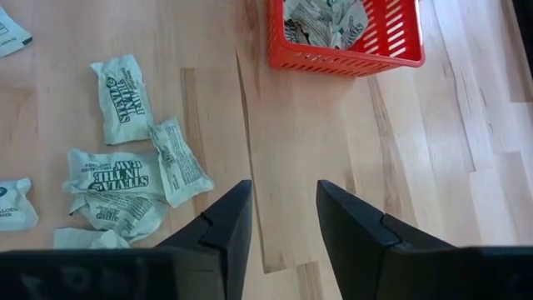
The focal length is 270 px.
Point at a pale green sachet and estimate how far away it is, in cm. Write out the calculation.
Position in the image: (122, 96)
Edge pixels: (115, 58), (130, 140)
Apparent span = √((130 - 115)² + (140 - 58)²) = 83 px
True span ≈ 5.7 cm
Depth = focal length × true span / apparent span = 270 × 5.7 / 83 = 18.5 cm
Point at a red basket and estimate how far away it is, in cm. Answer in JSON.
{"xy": [387, 49], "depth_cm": 21.9}
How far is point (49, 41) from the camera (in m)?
0.17
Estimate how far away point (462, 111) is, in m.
0.28
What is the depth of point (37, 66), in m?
0.17
